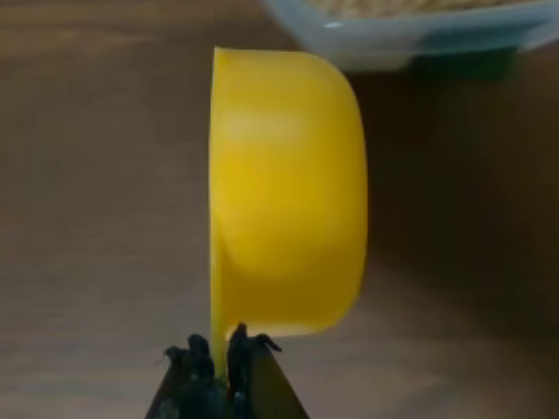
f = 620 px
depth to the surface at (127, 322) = 28 cm
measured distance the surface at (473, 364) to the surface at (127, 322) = 15 cm
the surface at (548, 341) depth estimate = 28 cm
